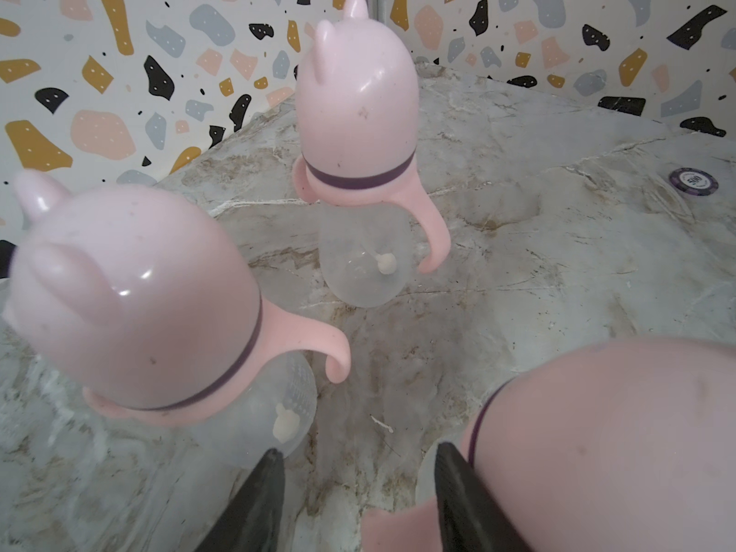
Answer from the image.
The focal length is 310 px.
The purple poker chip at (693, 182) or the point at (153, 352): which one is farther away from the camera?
the purple poker chip at (693, 182)
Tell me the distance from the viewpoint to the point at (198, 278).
roughly 92 mm
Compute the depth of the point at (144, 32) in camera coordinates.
roughly 346 mm
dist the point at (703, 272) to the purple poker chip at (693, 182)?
roughly 126 mm
